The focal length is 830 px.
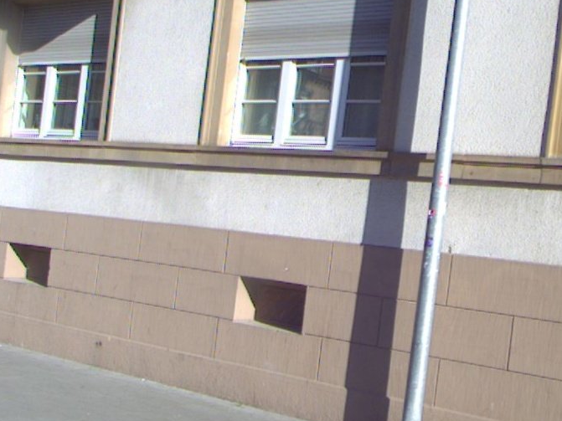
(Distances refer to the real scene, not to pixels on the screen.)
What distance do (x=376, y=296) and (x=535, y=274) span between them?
4.68 feet

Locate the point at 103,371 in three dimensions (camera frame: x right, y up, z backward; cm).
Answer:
(-187, -165, -883)

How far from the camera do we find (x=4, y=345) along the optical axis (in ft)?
32.8

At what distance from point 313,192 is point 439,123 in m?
1.37

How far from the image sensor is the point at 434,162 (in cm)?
687

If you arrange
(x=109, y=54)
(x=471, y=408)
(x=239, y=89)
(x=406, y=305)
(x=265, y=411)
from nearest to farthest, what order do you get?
1. (x=471, y=408)
2. (x=406, y=305)
3. (x=265, y=411)
4. (x=239, y=89)
5. (x=109, y=54)

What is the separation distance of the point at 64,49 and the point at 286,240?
4.18 meters

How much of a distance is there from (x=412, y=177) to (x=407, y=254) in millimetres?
630

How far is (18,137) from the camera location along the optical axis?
10649 mm

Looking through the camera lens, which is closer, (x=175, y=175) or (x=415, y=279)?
(x=415, y=279)

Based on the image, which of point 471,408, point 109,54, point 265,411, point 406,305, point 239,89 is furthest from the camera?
point 109,54

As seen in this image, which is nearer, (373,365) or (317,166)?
(373,365)

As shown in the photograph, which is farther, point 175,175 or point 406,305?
point 175,175

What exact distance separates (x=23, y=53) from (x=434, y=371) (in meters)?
6.77

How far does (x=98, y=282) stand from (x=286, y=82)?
3009mm

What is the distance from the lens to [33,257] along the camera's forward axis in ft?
33.9

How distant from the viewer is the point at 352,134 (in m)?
7.95

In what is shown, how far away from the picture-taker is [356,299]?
23.6 feet

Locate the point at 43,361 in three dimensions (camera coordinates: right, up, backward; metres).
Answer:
(-2.59, -1.59, -9.18)

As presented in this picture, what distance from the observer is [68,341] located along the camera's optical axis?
368 inches

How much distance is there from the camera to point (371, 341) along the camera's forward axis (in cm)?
705

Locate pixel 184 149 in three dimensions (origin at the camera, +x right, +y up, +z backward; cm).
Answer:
(-95, 59, -854)

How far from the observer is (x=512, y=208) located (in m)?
6.42
